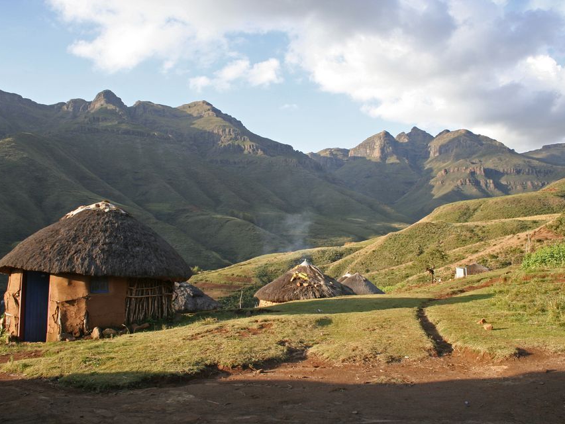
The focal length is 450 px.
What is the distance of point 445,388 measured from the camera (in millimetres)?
8819

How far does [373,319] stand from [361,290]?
55.0ft

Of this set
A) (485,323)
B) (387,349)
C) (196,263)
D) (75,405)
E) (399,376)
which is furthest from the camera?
(196,263)

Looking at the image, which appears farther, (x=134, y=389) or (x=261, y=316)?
(x=261, y=316)

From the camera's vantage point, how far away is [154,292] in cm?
1822

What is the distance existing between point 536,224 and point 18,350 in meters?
53.0

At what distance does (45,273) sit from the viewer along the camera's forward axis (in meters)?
16.8

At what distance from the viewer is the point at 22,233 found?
218 ft

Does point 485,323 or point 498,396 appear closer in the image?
point 498,396

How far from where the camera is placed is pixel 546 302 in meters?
15.6

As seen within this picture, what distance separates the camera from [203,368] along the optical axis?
10386 mm

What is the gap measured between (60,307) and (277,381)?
32.3 ft

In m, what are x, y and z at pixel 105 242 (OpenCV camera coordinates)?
(-6.69, 1.14, 17.13)

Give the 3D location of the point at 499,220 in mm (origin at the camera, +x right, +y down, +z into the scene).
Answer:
(27569, 1151, 57718)

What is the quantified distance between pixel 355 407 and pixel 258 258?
64.8 meters

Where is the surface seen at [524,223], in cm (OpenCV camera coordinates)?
(2862, 138, 5353)

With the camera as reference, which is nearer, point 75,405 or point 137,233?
point 75,405

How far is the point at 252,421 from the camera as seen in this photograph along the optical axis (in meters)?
6.95

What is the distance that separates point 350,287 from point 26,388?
2582 centimetres

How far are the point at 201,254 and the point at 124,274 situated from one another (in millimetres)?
63921

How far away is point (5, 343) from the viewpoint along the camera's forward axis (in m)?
15.7

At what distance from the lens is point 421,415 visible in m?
7.19

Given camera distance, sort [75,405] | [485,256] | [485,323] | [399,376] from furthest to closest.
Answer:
[485,256], [485,323], [399,376], [75,405]
